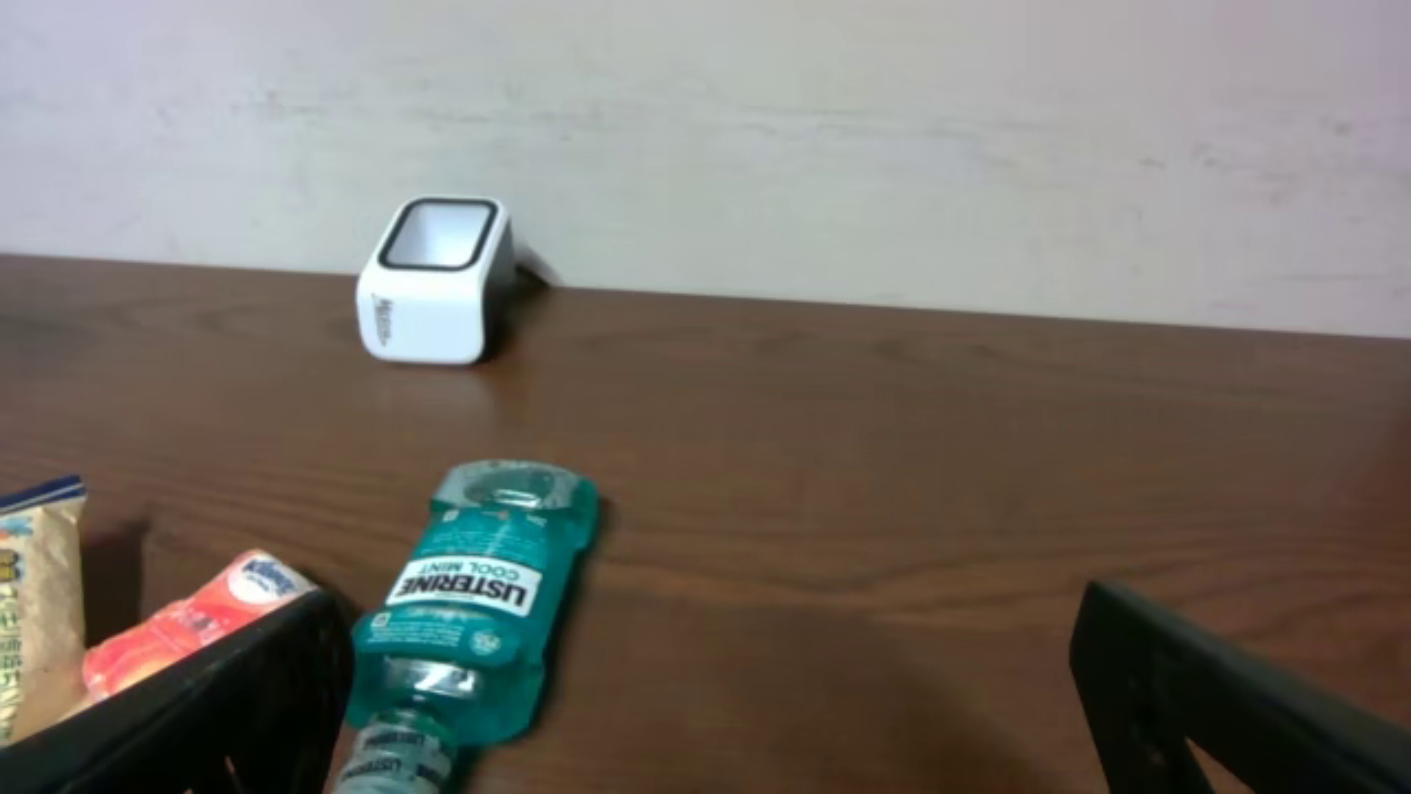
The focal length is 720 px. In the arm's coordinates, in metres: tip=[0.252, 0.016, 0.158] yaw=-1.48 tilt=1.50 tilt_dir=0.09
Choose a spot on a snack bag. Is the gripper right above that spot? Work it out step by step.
Snack bag: at (256, 585)
Where the gripper would land: below the image
Offset right in the image ≈ -0.176 m
Offset up in the image ≈ 0.141 m
Image right, in the arm's axes = (cos(yaw), sin(yaw)) = (cos(-1.48), sin(-1.48)) = (0.091, -0.996)
Image up, in the arm's axes = (-sin(yaw), cos(yaw)) = (0.996, 0.091)
Move = offset right * image right + offset up * image up = -0.176 * (0.091, -0.996) + 0.141 * (0.996, 0.091) = (0.124, 0.188) m
Target = tip + move = (0.252, 0.016) + (0.124, 0.188) = (0.376, 0.204) m
Distance to move = sqrt(0.124^2 + 0.188^2) = 0.225 m
Lined up (within 0.02 m)? 0.225 >= 0.02, so no
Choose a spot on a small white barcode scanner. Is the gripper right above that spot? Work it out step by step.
Small white barcode scanner: at (437, 274)
Where the gripper would land: below the image
Offset right in the image ≈ -0.178 m
Offset up in the image ≈ 0.389 m
Image right, in the arm's axes = (cos(yaw), sin(yaw)) = (cos(-1.48), sin(-1.48)) = (0.091, -0.996)
Image up, in the arm's axes = (-sin(yaw), cos(yaw)) = (0.996, 0.091)
Move = offset right * image right + offset up * image up = -0.178 * (0.091, -0.996) + 0.389 * (0.996, 0.091) = (0.371, 0.213) m
Target = tip + move = (0.252, 0.016) + (0.371, 0.213) = (0.623, 0.229) m
Distance to move = sqrt(0.371^2 + 0.213^2) = 0.428 m
Lined up (within 0.02 m)? 0.428 >= 0.02, so no
